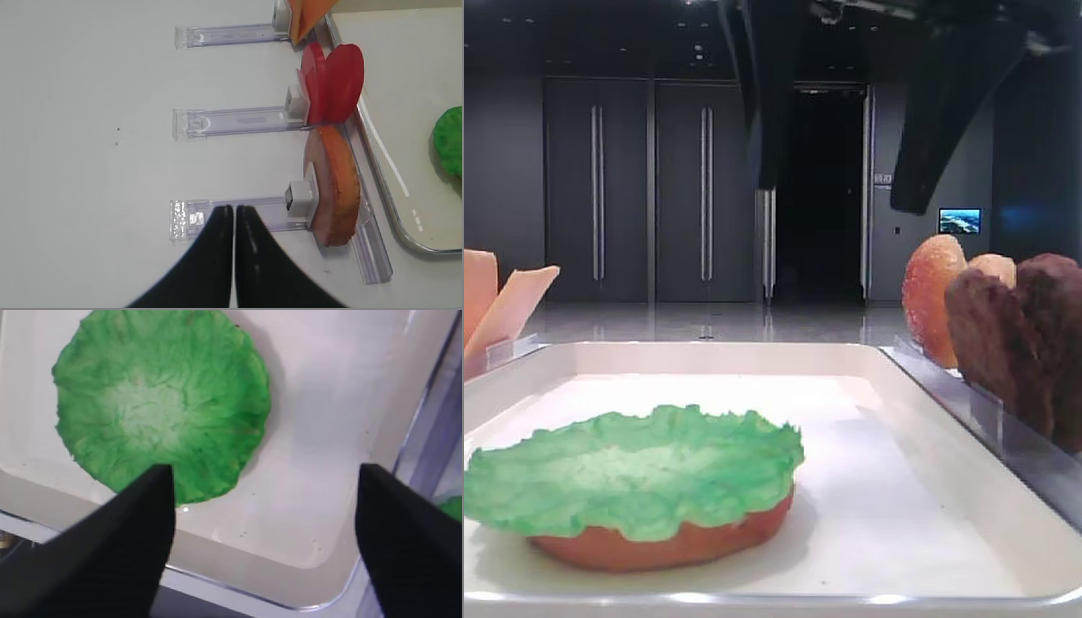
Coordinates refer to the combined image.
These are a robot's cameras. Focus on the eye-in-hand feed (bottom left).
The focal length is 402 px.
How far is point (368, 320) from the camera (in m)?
0.22
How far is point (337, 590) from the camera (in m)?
0.23
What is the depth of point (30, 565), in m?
0.07
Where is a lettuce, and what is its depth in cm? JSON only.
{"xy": [162, 391], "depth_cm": 22.2}
